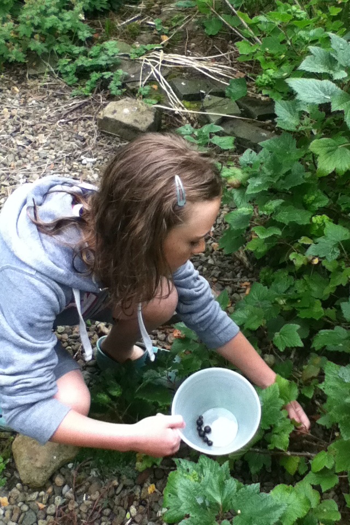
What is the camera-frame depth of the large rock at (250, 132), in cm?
280.7
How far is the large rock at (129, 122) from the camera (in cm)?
297.5
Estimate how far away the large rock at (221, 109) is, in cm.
297.1
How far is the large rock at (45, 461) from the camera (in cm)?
167.6
